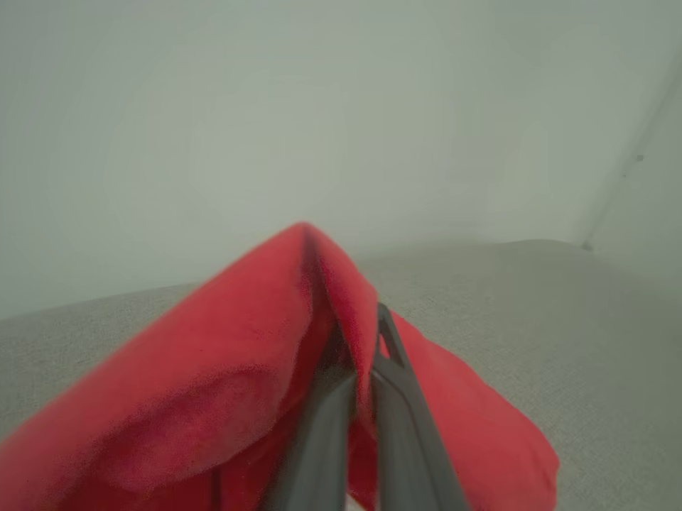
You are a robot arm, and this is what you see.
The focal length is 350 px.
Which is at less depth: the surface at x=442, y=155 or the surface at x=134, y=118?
the surface at x=134, y=118
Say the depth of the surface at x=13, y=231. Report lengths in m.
0.350 meters
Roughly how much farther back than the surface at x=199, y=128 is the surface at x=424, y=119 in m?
0.130 meters
